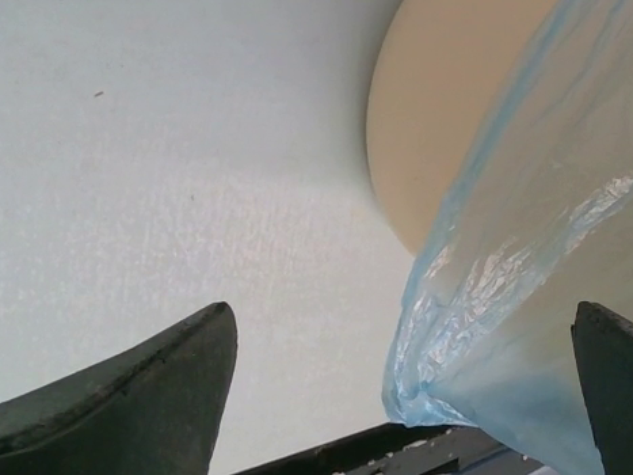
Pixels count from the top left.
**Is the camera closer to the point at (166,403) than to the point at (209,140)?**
yes

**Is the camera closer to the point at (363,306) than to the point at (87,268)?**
no

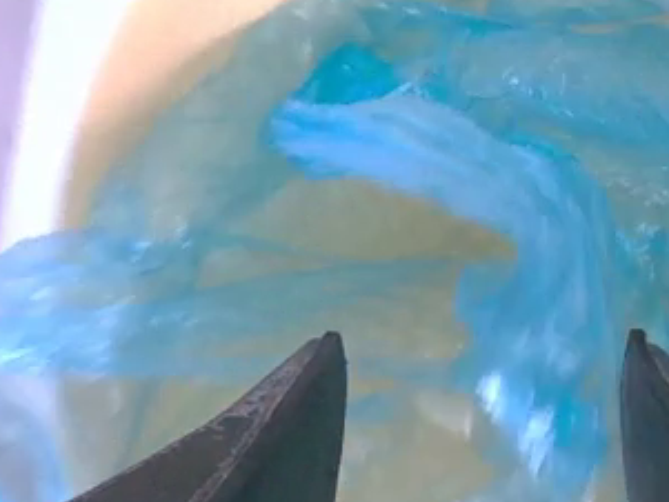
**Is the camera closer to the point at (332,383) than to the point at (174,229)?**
yes

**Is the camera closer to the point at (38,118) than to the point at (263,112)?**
no

